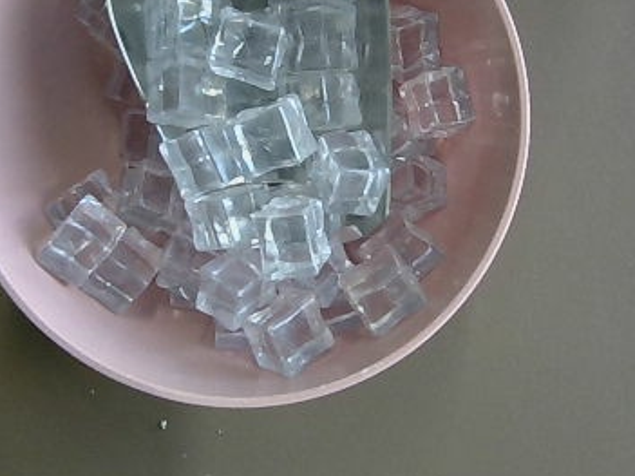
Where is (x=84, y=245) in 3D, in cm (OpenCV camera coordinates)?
(-8.8, 0.3, 31.7)

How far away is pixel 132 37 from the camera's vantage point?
0.973 ft

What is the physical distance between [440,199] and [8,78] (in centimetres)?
17.3

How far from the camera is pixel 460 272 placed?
0.985 ft

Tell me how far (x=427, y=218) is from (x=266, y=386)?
98mm

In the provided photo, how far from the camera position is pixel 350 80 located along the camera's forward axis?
0.971 feet

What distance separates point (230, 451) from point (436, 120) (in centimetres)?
17.6

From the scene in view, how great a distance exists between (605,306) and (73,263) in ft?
0.78

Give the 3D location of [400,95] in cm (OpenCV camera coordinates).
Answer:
(3.4, -5.8, 33.4)

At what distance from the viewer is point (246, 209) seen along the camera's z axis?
0.30 metres

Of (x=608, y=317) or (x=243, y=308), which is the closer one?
(x=243, y=308)

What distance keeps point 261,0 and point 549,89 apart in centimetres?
15.7

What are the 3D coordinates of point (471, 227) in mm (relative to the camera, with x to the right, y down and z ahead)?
(58, -4, 312)

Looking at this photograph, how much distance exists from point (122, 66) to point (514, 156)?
0.559ft

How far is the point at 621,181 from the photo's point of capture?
1.272ft

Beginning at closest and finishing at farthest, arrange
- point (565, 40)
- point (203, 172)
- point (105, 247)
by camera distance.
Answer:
point (203, 172) < point (105, 247) < point (565, 40)

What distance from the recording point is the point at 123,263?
321 millimetres

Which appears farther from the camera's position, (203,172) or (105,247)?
(105,247)

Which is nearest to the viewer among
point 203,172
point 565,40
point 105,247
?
point 203,172

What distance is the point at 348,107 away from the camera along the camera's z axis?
0.30m

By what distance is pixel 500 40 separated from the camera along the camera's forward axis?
295 millimetres

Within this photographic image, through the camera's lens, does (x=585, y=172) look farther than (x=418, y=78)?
Yes

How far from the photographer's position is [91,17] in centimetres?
32.9
